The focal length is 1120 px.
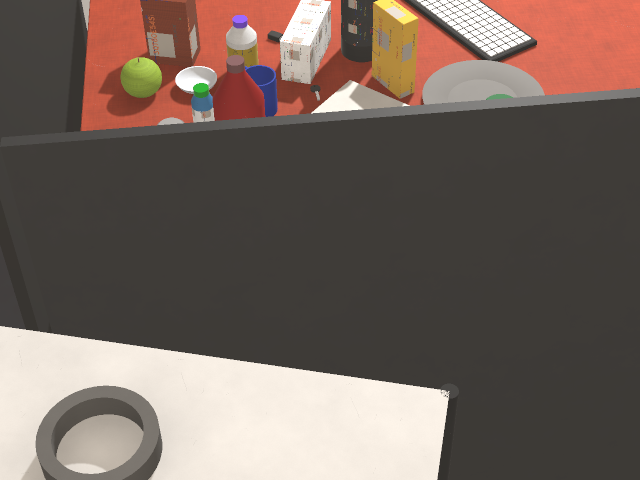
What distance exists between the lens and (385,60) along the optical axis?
7.426 ft

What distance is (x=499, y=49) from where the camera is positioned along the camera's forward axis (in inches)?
93.22

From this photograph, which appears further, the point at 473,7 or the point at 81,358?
the point at 473,7

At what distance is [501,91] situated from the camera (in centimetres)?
228.7

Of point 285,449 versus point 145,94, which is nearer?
point 285,449

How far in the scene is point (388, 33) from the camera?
7.254 feet

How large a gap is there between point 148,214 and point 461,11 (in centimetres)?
111.4

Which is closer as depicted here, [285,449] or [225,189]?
[285,449]

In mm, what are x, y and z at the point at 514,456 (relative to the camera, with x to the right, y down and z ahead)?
(377, 419, 2175)

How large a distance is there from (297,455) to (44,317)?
108.3 centimetres

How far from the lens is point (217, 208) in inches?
64.31

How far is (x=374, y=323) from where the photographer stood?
1.85 m

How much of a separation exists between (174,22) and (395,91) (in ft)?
1.55

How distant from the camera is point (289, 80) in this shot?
7.633ft

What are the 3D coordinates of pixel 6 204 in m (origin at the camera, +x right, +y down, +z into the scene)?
(-0.472, -0.053, 1.691)

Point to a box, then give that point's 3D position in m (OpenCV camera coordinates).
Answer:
[305, 41], at (-0.029, -0.400, 2.261)

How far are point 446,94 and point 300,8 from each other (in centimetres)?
35.8

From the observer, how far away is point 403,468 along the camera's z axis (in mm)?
927
